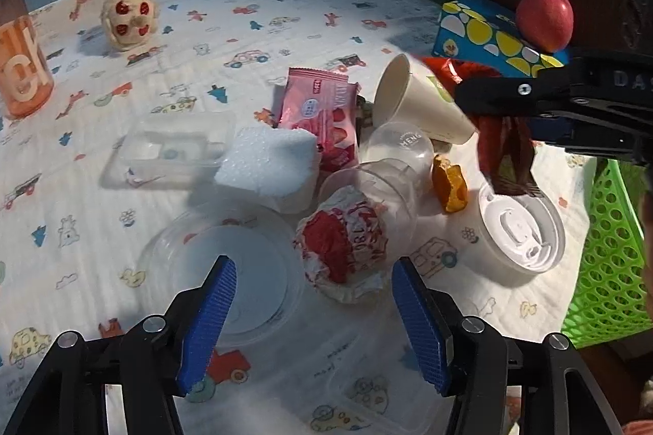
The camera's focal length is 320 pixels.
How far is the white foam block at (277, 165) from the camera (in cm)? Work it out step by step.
Real span ≈ 6.5 cm
Opposite edges: (228, 149), (316, 179)
Span in pixels = √((316 − 228)² + (179 − 149)²) = 93 px
Depth = focal length × real span / span in pixels = 320 × 6.5 / 93 = 22.4 cm
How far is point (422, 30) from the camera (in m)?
0.450
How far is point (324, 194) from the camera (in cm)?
18.9
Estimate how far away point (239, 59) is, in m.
0.336
